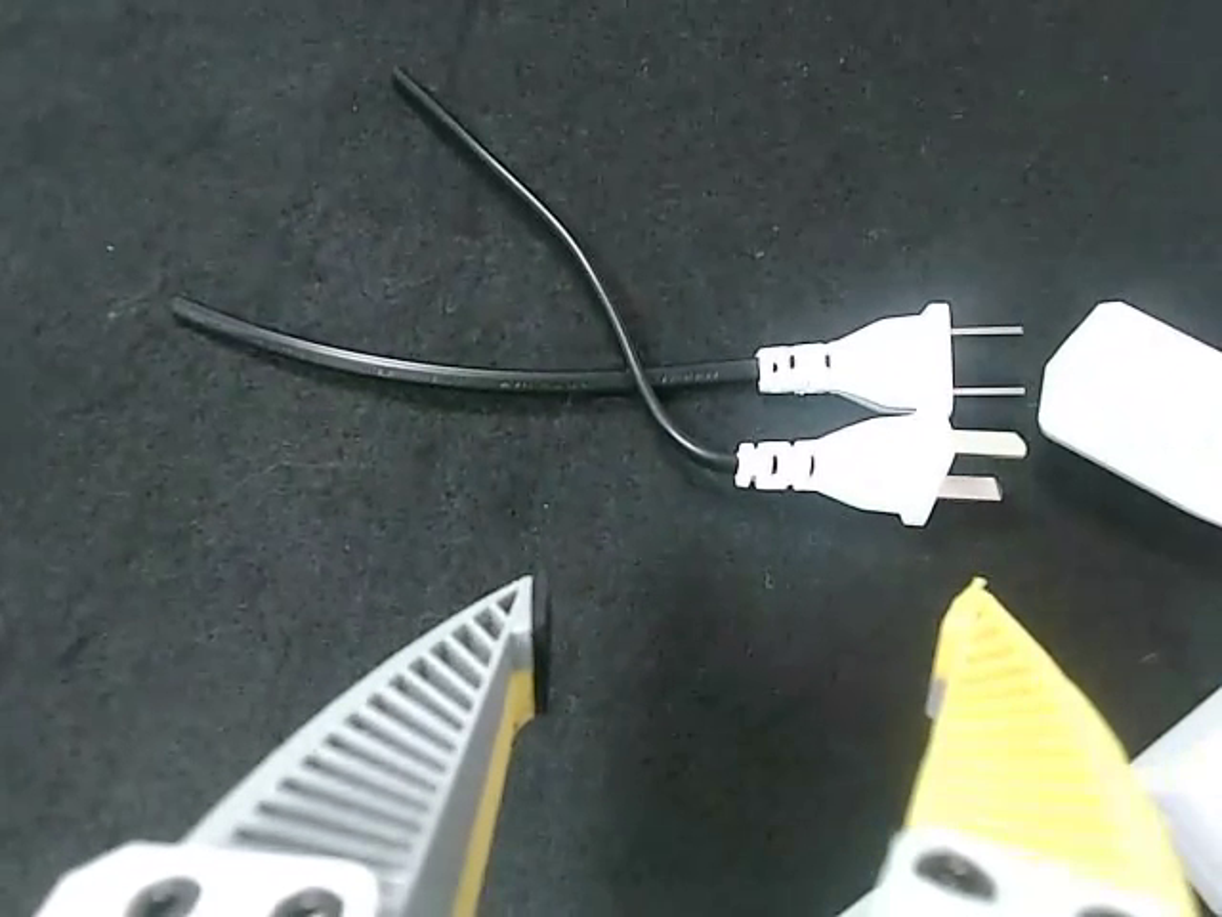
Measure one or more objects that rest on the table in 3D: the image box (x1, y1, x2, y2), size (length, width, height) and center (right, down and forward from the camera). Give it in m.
1. white power plug: [735, 413, 1027, 525], [0.057, 0.018, 0.020], [0.053, 0.003, 0.171] m

